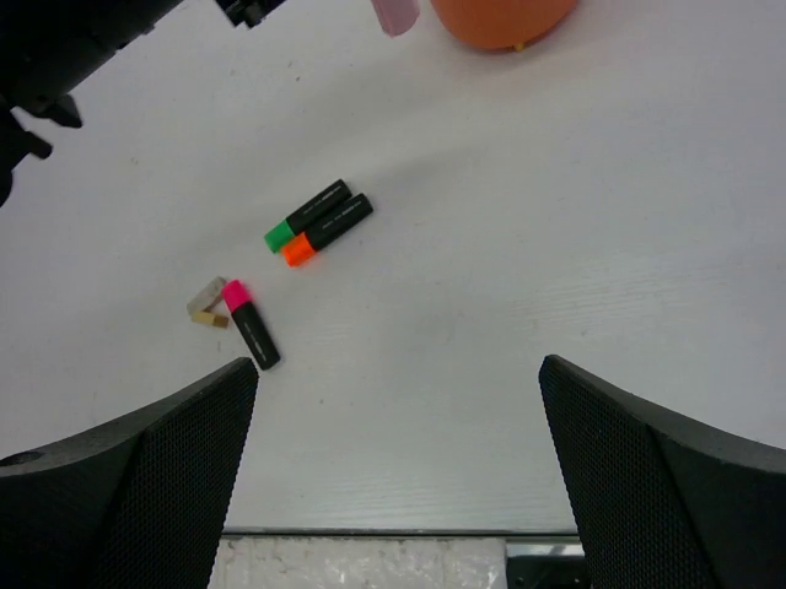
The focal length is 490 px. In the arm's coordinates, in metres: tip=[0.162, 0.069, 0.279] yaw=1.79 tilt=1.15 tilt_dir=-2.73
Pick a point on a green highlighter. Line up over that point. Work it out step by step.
Green highlighter: pixel (307, 216)
Spot straight below the gripper: (533, 394)
Offset right in the image ~ -0.214 m
Offset up in the image ~ 0.185 m
Image right, in the arm's axes = (cos(yaw), sin(yaw)) = (cos(1.79), sin(1.79)) = (-0.217, 0.976)
Image up, in the arm's axes = (-sin(yaw), cos(yaw)) = (-0.976, -0.217)
Move = offset right * image right + offset up * image up = -0.214 * (-0.217, 0.976) + 0.185 * (-0.976, -0.217) = (-0.134, -0.249) m
Goal = tip + move = (0.162, 0.069) + (-0.134, -0.249) = (0.028, -0.180) m
Distance to move = sqrt((-0.134)**2 + (-0.249)**2) = 0.283 m
Lined up already (within 0.02 m)? 0.283 >= 0.02, so no
